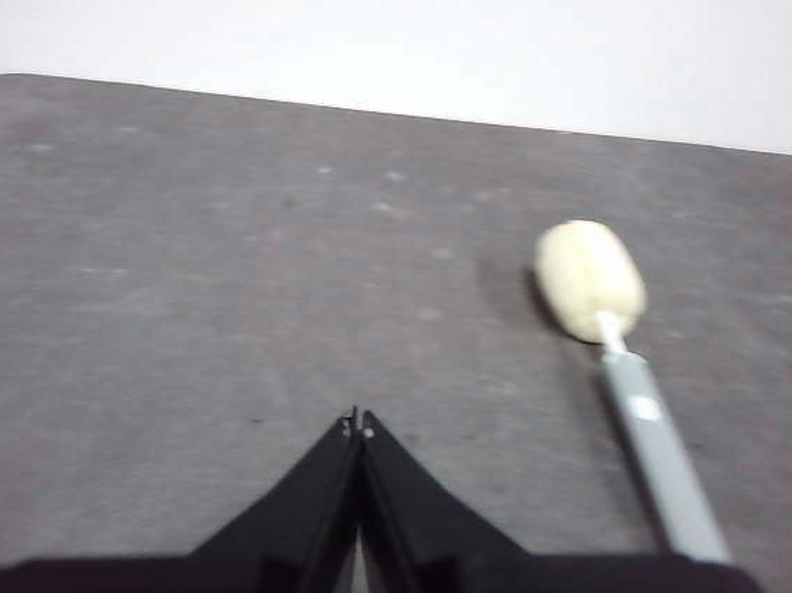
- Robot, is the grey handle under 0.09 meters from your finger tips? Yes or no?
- no
